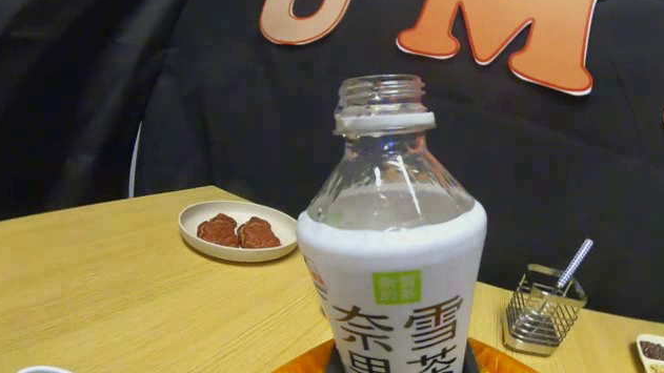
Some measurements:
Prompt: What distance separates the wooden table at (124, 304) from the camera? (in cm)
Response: 29.7 centimeters

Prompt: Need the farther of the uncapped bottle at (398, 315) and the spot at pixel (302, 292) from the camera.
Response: The spot at pixel (302, 292)

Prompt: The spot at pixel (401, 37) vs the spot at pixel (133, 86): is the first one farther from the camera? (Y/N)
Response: N

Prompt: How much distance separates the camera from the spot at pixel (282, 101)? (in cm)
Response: 71.9 centimeters

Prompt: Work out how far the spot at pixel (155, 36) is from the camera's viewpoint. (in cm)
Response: 87.1 centimeters

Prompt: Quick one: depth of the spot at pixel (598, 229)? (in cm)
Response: 42.0 centimeters

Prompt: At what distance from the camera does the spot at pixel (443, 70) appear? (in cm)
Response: 52.6 centimeters

